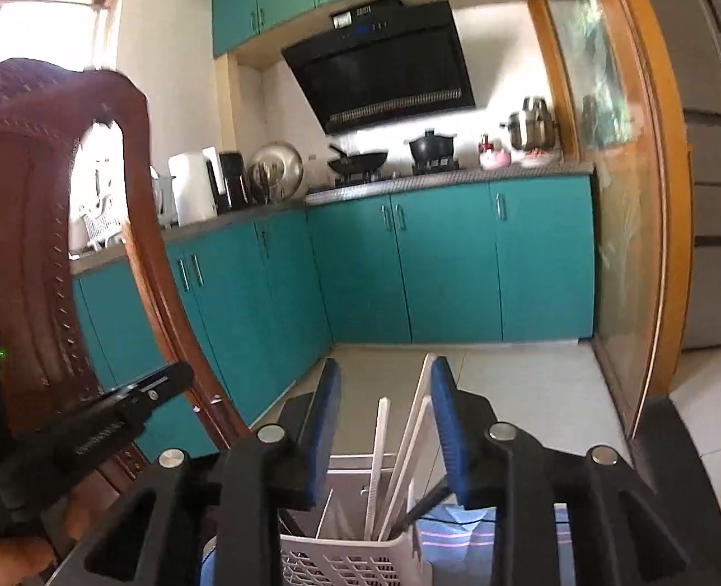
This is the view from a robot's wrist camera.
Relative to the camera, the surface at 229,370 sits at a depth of 109.9 centimeters.
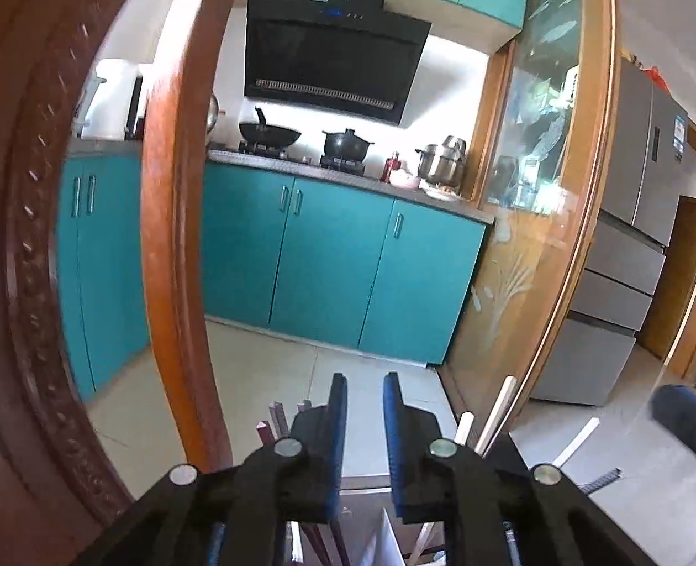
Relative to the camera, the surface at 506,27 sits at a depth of 119.6 centimeters.
